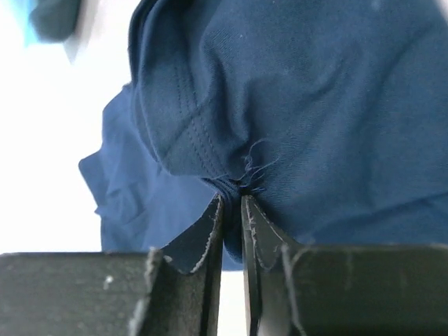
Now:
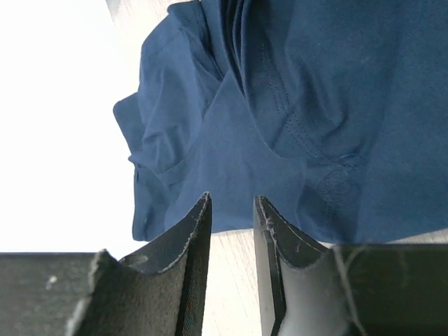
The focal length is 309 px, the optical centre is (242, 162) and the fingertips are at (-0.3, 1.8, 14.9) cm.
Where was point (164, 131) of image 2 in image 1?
[125, 187]
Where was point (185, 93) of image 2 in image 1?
[143, 155]
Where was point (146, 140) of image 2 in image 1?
[110, 194]
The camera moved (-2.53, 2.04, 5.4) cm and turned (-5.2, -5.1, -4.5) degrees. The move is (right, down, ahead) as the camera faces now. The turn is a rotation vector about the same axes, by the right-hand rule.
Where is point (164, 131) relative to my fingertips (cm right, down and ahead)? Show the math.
In image 1: (125, 187)
Lens distortion: small
Without the rotation = (125, 187) rotated by (5.2, 5.1, 4.5) degrees = (155, 151)
Parallax in y = 151 − 131 = 20 px
Pixels from centre = 151 − 162 = -11 px
Depth = (focal length × move down − pixels from centre × move ahead) / parallax = (309 × 2.04 − (-11) × 5.4) / 20 = (630.36 − (-59.4)) / 20 = 689.76 / 20 = 34.5 cm
Right of the camera = (x − centre x) × depth / focal length = (164 − 242) × 34.5 / 309 = -8.7 cm
Down from the camera = (y − centre y) × depth / focal length = (131 − 162) × 34.5 / 309 = -3.5 cm
Offset = (right, down, depth) − fingertips = (-8.7, -3.5, 34.5) − (-0.3, 1.8, 14.9) = (-8.4, -5.3, 19.6) cm
Would the fingertips close on that exact spot? no
